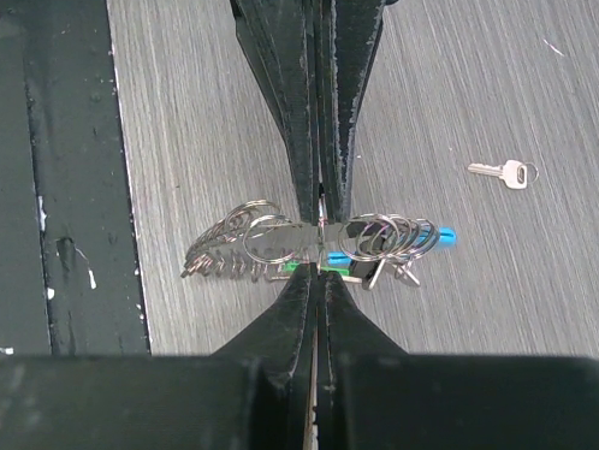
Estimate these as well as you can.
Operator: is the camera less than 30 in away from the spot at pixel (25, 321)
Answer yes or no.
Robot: Yes
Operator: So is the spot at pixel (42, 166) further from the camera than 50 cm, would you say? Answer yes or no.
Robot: No
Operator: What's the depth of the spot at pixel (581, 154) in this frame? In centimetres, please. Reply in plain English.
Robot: From the lens, the spot at pixel (581, 154) is about 39.1 cm away.
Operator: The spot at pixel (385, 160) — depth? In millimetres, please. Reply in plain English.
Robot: From the lens, the spot at pixel (385, 160) is about 368 mm away.
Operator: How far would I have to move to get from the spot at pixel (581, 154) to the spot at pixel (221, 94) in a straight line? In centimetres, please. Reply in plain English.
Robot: The real-world distance between the spot at pixel (581, 154) and the spot at pixel (221, 94) is approximately 30.6 cm.
